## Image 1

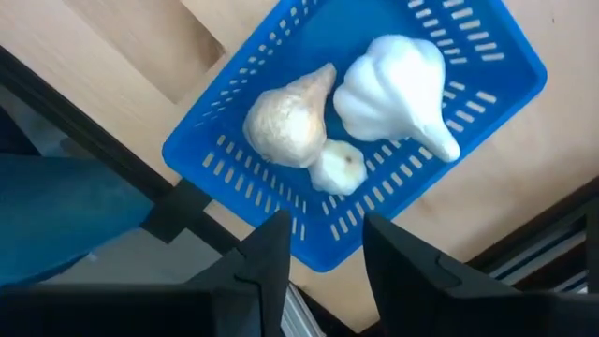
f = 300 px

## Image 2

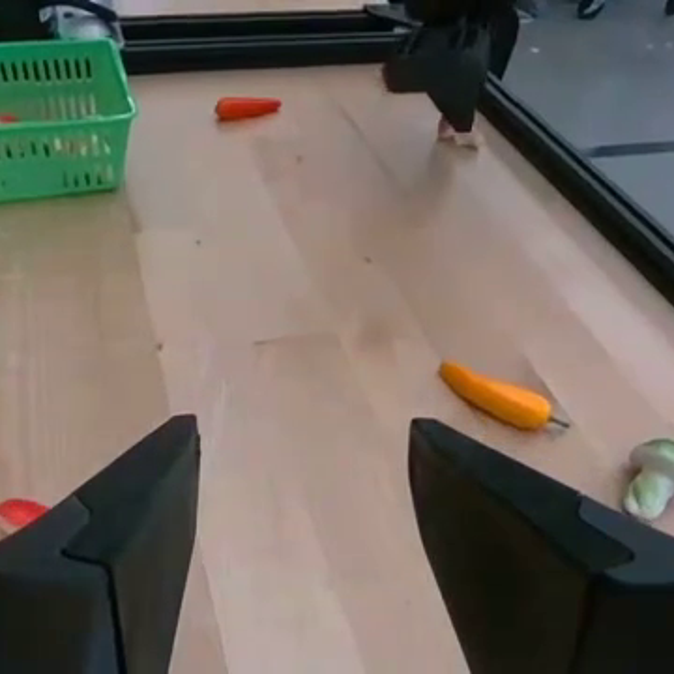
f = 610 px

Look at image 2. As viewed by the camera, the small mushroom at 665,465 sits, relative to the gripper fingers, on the right.
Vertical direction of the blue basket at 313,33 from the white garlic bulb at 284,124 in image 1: up
